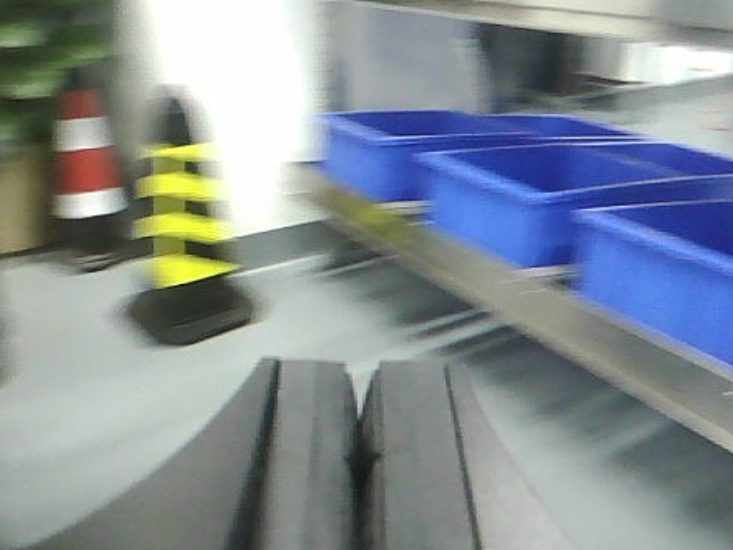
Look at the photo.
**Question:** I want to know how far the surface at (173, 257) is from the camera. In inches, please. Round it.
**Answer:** I'd estimate 91 inches.

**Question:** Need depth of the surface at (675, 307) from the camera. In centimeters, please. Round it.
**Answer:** Around 135 centimeters.

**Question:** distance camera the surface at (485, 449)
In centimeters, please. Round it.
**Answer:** It's 10 centimeters away.

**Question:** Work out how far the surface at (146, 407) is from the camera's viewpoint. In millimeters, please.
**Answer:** The surface at (146, 407) sits about 1694 millimeters away.

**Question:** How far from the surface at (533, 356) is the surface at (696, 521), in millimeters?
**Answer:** They're about 639 millimeters apart.

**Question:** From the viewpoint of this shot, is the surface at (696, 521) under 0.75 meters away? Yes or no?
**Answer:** no

